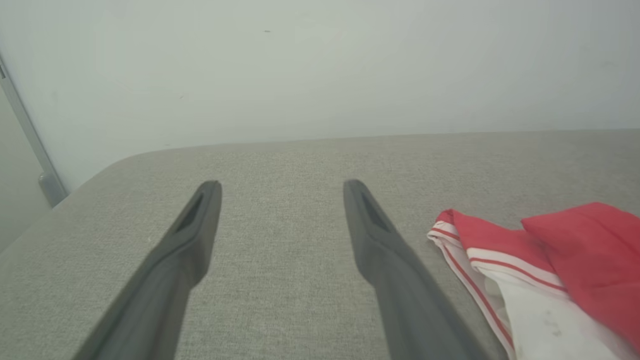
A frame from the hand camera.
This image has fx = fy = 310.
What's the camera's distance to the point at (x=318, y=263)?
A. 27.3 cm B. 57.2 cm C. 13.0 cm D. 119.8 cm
A. 27.3 cm
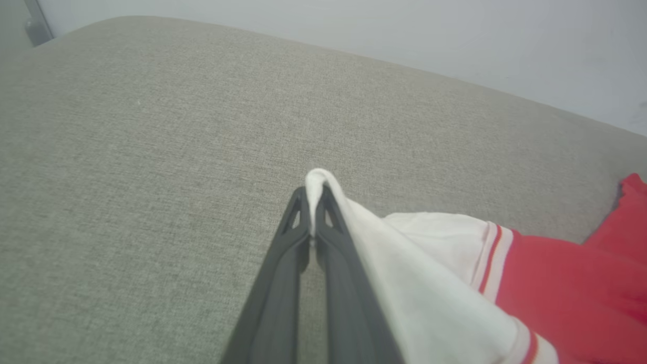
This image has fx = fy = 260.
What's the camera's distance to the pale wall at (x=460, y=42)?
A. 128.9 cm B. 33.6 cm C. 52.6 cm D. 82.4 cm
C. 52.6 cm
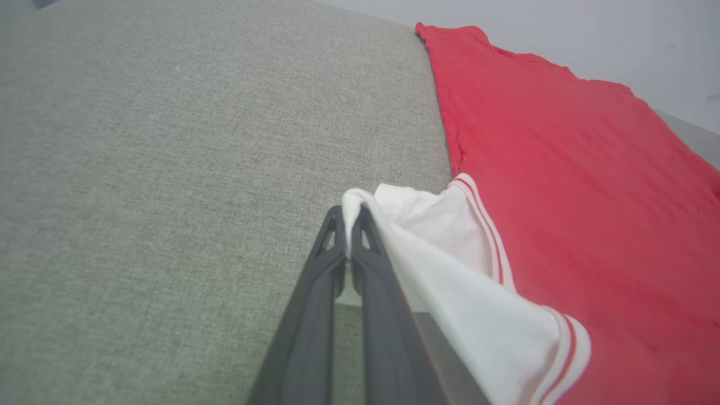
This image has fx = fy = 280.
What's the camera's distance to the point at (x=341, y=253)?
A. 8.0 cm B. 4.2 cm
A. 8.0 cm
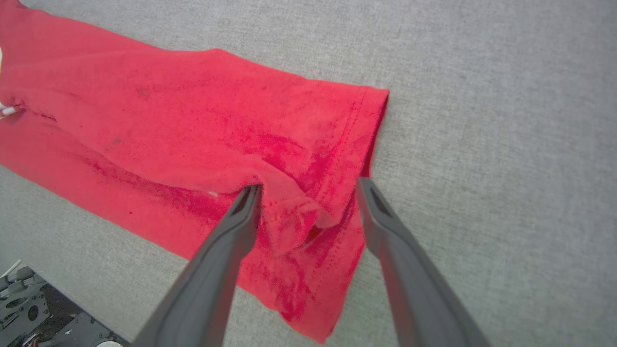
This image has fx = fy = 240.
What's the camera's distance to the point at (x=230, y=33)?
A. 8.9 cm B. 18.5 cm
B. 18.5 cm
